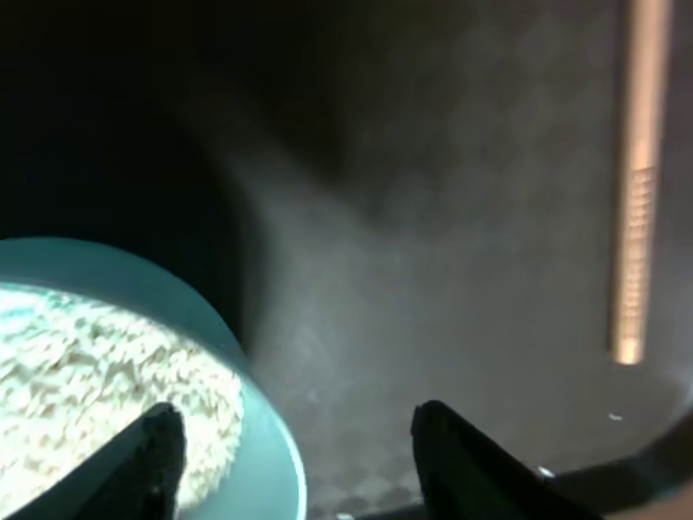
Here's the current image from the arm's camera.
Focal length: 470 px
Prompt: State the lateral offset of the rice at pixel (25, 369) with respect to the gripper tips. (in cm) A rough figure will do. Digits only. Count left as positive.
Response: +7

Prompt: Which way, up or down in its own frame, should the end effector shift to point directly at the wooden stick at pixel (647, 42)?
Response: up

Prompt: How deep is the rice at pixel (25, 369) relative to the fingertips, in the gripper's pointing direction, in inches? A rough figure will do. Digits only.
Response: 1

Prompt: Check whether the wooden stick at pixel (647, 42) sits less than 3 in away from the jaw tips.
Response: Nope

